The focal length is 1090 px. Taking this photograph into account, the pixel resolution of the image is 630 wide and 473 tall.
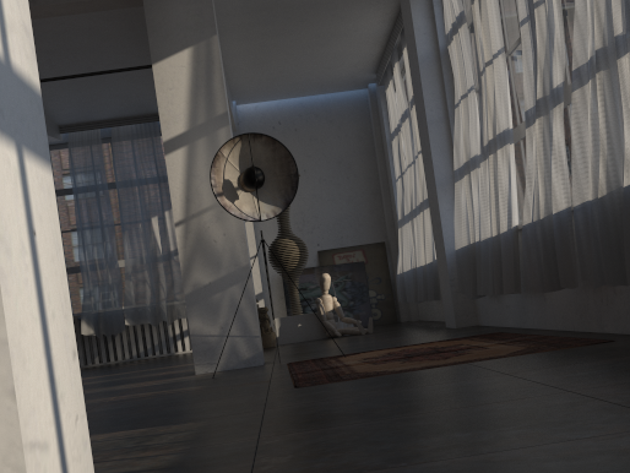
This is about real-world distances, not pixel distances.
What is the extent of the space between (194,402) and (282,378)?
1186 millimetres

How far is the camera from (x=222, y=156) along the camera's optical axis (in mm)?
8914

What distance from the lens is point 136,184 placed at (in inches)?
714

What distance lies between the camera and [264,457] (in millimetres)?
3178

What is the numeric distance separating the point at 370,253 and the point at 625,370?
14.1m

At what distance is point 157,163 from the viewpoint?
59.3 feet

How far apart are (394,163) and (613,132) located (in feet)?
36.0

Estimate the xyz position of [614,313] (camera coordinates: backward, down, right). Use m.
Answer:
(-6.63, 0.47, 1.85)

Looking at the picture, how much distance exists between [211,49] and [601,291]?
14.0 feet

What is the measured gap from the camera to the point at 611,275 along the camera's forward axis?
5.80 meters

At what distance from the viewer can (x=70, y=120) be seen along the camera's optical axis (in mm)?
17744

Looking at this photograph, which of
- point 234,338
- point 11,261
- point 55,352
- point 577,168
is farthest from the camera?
point 234,338

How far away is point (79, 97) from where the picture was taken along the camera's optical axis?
1616 cm

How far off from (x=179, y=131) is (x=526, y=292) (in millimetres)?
3260

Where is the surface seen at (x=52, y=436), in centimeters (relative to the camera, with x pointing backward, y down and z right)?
(-141, 26, -34)

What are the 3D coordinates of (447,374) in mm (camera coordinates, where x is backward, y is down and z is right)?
(-5338, 684, 660)

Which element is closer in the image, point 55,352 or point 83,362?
point 55,352

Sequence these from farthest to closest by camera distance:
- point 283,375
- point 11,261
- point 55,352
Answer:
point 283,375
point 55,352
point 11,261

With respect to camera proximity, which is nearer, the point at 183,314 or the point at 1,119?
the point at 1,119

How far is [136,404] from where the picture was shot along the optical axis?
253 inches

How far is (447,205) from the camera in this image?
11.6m

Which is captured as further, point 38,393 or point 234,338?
point 234,338

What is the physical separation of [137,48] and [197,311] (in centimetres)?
556
